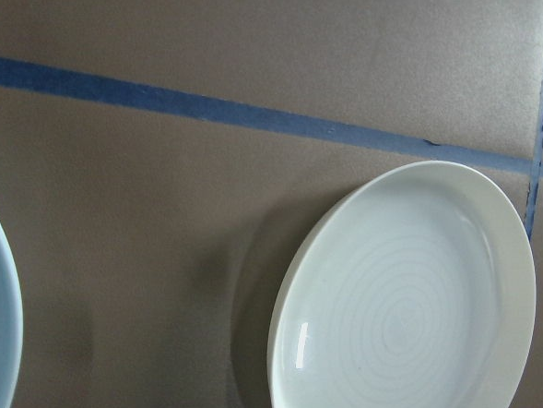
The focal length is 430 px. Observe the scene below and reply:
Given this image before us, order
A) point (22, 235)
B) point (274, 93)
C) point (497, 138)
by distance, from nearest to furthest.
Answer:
point (22, 235), point (274, 93), point (497, 138)

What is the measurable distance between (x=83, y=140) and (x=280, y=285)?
0.108 meters

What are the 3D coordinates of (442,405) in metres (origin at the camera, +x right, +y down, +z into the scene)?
(0.102, 0.120, 0.257)

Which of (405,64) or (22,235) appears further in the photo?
(405,64)

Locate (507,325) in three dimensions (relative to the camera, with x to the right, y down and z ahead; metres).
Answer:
(0.147, 0.076, 0.270)

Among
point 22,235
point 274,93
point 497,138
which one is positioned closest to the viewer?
point 22,235

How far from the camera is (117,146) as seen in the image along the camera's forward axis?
0.171 m

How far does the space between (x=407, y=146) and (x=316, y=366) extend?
4.99 inches

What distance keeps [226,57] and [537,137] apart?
0.221 m

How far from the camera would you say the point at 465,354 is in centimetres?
26.3

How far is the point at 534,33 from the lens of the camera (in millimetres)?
283

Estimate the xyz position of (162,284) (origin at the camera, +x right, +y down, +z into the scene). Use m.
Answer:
(-0.046, 0.034, 0.183)

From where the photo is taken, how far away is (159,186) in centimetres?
18.0

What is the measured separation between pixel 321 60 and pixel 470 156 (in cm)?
11.6

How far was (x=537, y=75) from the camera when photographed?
0.288m

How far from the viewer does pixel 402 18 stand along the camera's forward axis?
0.233 meters

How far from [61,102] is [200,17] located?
2.64 inches

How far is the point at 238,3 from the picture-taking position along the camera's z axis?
0.191 metres

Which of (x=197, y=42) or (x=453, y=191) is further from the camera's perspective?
(x=453, y=191)

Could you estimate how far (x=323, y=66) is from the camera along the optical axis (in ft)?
0.699

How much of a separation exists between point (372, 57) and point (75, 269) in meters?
0.174

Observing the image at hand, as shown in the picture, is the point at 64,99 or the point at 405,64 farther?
the point at 405,64

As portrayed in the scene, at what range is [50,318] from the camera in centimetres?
16.3
